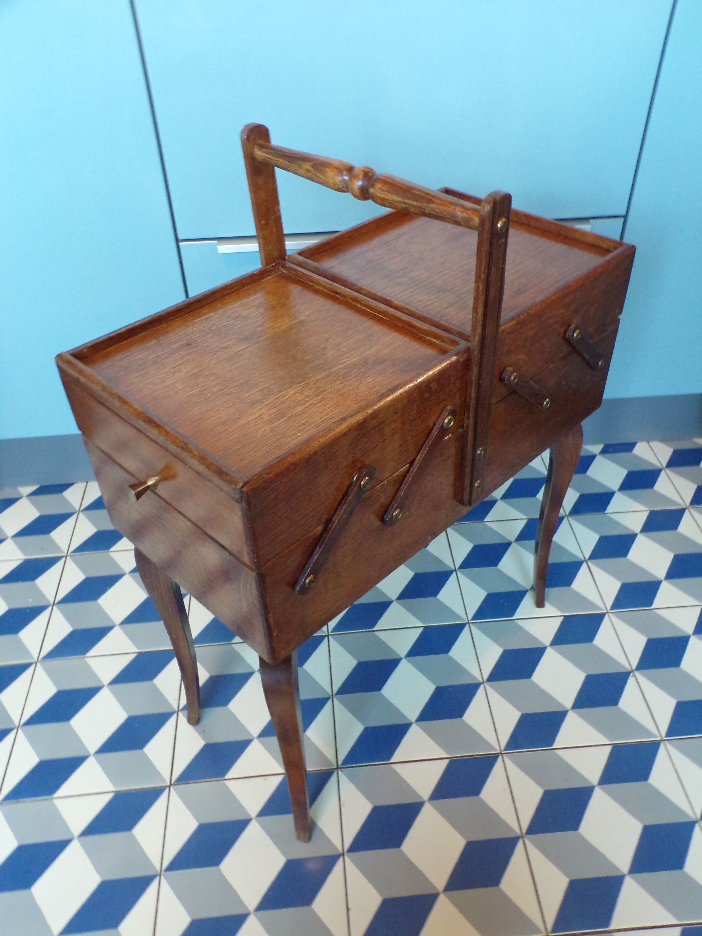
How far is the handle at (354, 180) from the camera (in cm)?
61.7
